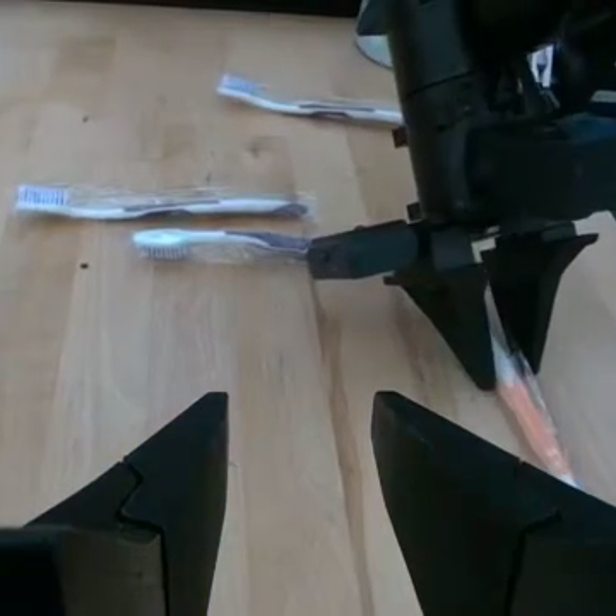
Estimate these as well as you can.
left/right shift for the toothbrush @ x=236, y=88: Left 2.0 centimetres
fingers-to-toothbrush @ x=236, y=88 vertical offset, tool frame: Up 7.4 centimetres
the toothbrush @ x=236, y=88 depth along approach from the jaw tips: 38.3 centimetres
